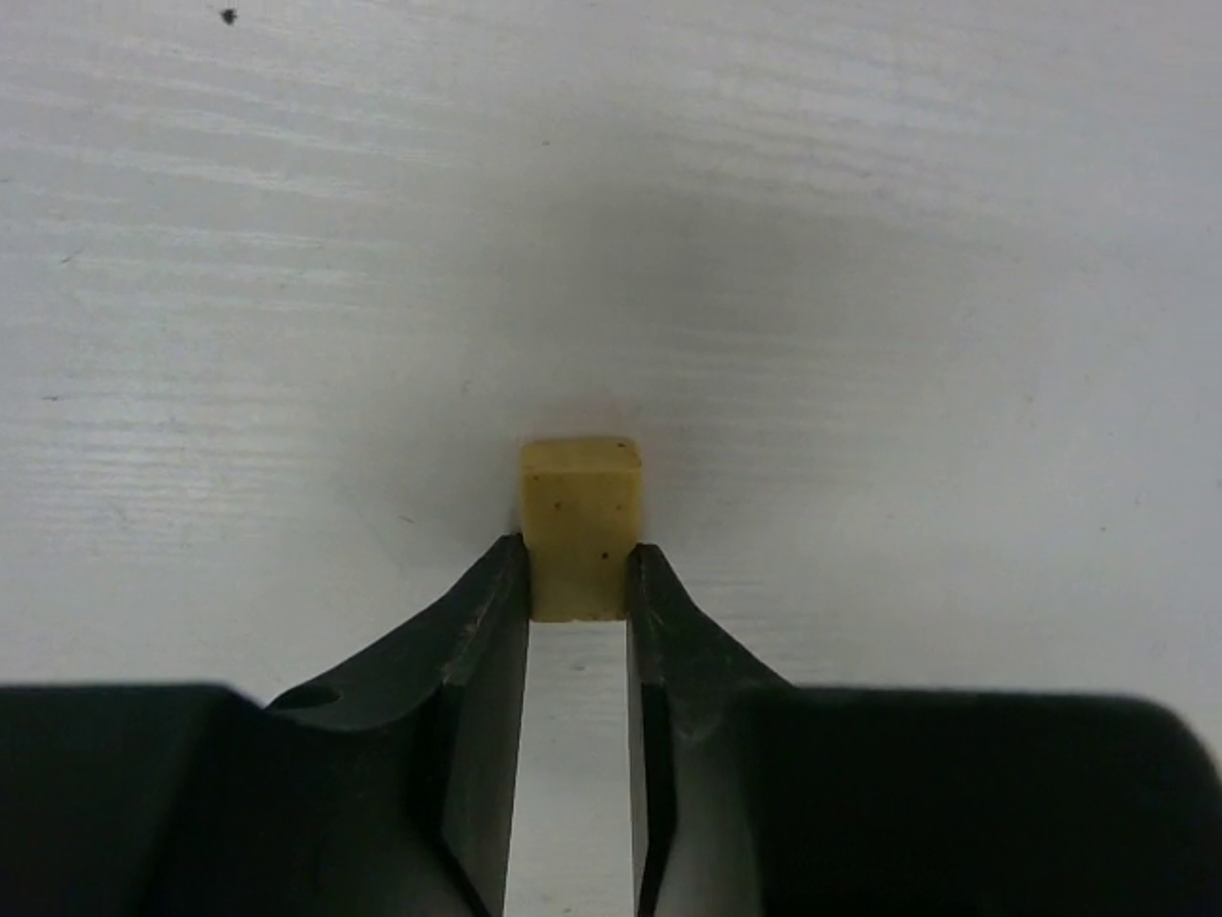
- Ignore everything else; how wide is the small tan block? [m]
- 0.021 meters.
